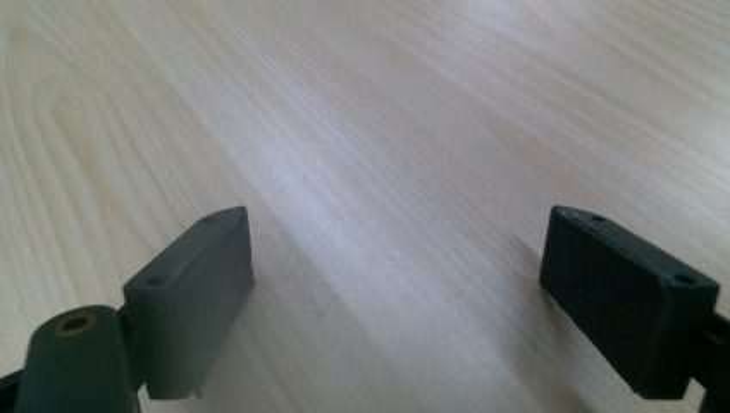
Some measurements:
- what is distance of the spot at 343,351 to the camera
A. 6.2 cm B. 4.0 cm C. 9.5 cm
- C
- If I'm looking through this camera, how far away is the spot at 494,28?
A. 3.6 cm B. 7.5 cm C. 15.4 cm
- C
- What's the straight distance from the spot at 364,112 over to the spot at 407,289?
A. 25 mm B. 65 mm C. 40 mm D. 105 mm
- B
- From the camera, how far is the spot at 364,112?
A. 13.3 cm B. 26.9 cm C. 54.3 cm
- A
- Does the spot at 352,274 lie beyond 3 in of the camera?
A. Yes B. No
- A
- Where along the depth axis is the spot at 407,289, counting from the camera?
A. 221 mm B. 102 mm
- B
